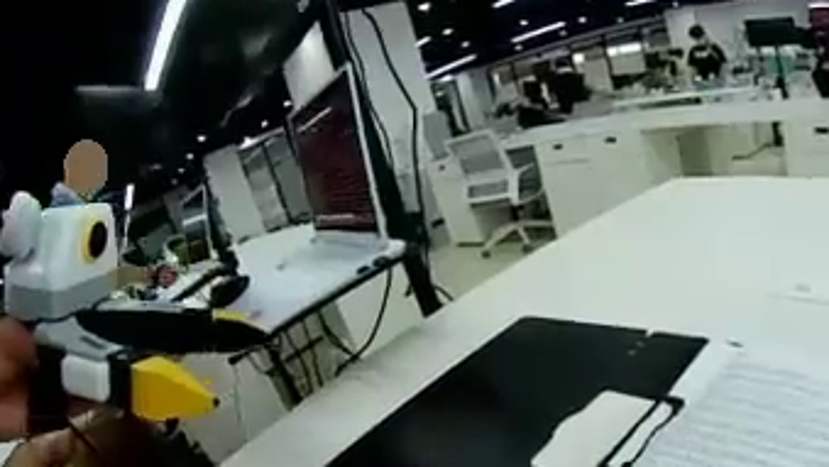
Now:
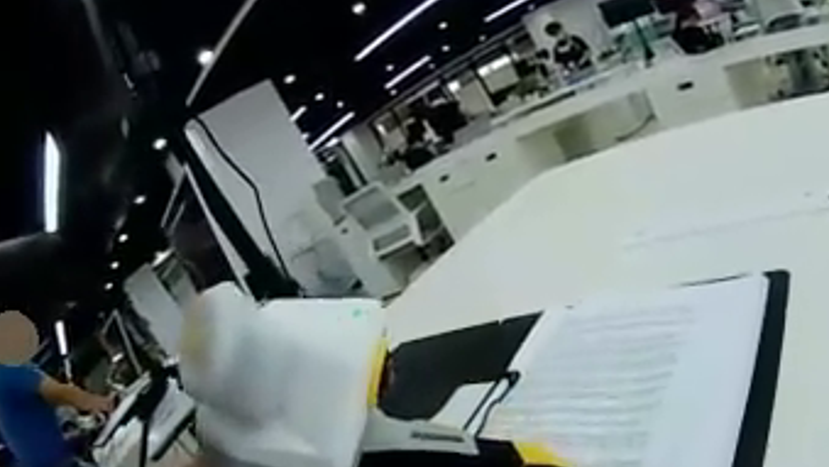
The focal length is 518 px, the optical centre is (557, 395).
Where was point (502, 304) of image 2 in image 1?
[643, 313]
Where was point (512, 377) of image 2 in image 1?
[675, 404]
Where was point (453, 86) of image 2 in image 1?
[578, 58]
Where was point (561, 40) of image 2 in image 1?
[700, 45]
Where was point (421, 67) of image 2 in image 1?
[553, 31]
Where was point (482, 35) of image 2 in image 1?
[621, 17]
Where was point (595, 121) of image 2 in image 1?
[718, 135]
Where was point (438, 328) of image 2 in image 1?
[569, 315]
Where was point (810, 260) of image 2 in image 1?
out of view
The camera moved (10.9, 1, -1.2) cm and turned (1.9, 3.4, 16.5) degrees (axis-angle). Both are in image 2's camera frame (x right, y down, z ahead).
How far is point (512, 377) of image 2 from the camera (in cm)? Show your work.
Match in image 1: (675, 404)
Lens distortion: small
With the camera's turn undone = (675, 404) rotated by (-1.9, -3.4, -16.5) degrees = (644, 392)
Disparity in x = 644 - 512 = 132 px
Pixels from centre = 644 - 557 = 87 px
Depth = (focal length * move right - pixels from centre * move ahead) / disparity = (518 * 10.9 - 87 * (-1.2)) / 132 = (5646.2 - (-104.4)) / 132 = 5750.6 / 132 = 43.6 cm
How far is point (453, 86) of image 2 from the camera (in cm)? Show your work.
Match in image 1: (578, 58)
Lens distortion: too large to triangulate
Depth by eye ≈ 497.6 cm
